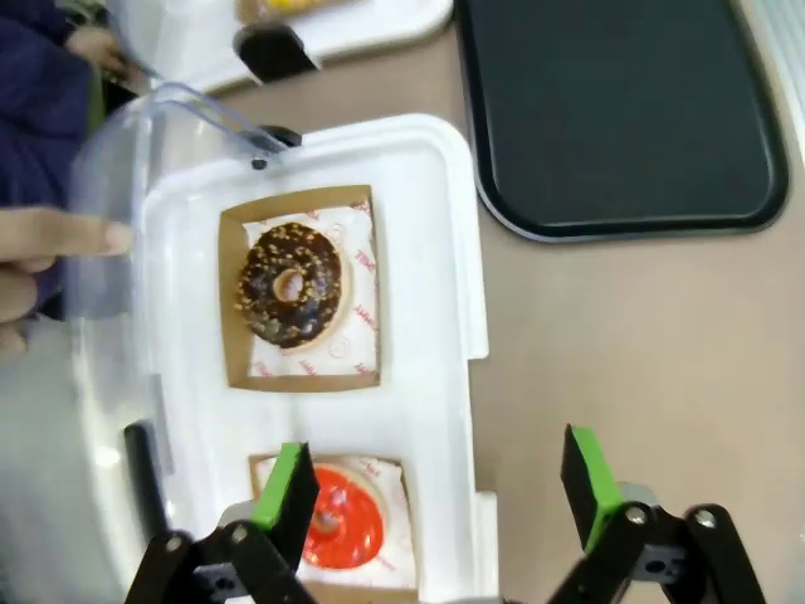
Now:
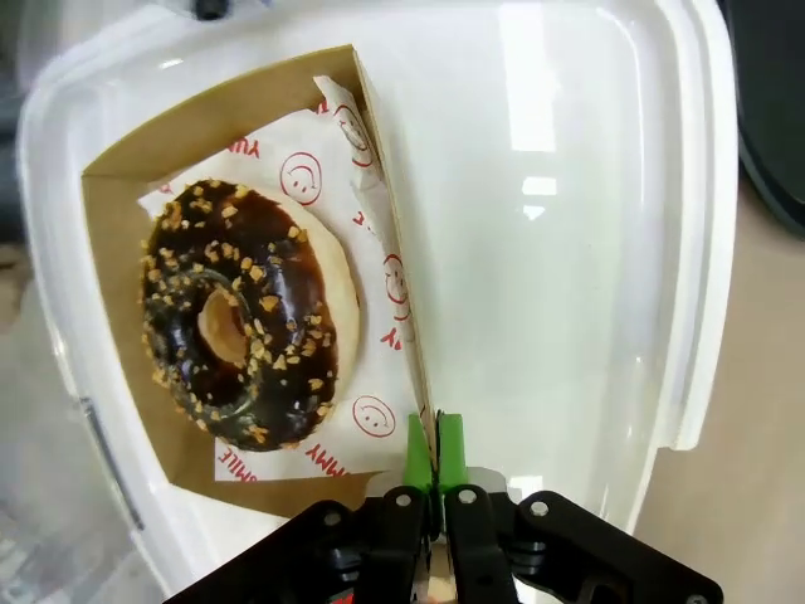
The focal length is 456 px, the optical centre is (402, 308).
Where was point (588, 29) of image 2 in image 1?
[412, 164]
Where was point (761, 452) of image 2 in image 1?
[563, 380]
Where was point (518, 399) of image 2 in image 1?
[395, 345]
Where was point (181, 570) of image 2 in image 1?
[194, 518]
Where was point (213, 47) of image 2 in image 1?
[253, 180]
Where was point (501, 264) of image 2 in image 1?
[380, 275]
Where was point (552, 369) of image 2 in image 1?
[410, 326]
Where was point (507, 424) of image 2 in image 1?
[391, 361]
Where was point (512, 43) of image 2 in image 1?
[380, 176]
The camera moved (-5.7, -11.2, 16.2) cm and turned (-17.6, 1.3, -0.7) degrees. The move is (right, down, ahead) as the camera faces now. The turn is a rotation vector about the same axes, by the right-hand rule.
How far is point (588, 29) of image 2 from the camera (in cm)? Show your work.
Same point in image 1: (412, 164)
Lens distortion: too large to triangulate
Estimated depth ≈ 11.9 cm
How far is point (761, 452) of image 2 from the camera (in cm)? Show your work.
Same point in image 1: (563, 380)
Lens distortion: too large to triangulate
Estimated depth ≈ 15.8 cm
